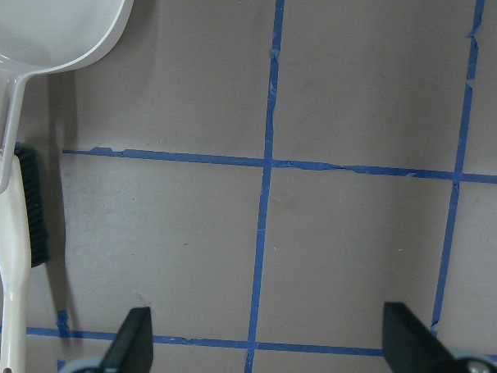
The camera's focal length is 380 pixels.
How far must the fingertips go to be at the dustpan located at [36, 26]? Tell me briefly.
Straight-line range from the fingertips to the dustpan located at [36, 26]: 436 millimetres.
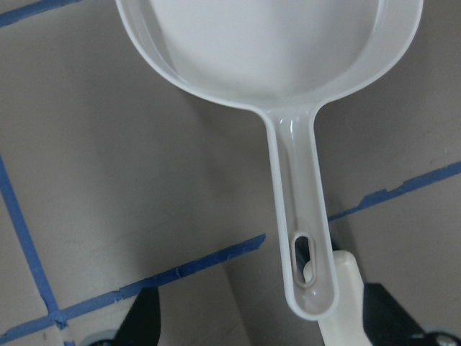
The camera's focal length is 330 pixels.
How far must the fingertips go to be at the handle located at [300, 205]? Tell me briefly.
Straight-line range from the fingertips to the handle located at [300, 205]: 69 millimetres.
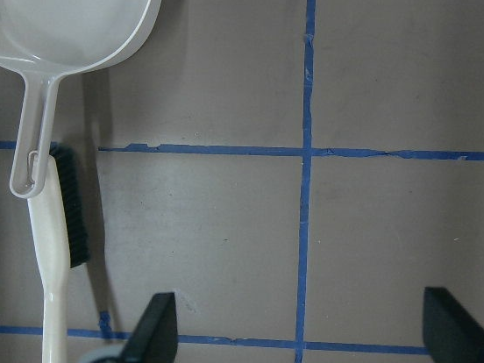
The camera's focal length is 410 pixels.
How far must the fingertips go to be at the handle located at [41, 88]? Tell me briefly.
Straight-line range from the fingertips to the handle located at [41, 88]: 377 millimetres.
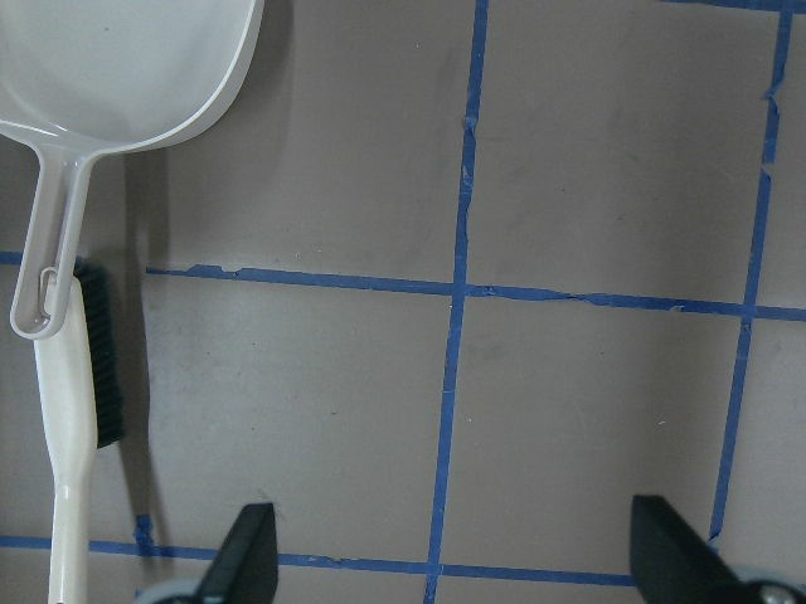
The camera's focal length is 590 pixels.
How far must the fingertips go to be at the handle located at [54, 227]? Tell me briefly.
Straight-line range from the fingertips to the handle located at [54, 227]: 351 millimetres.
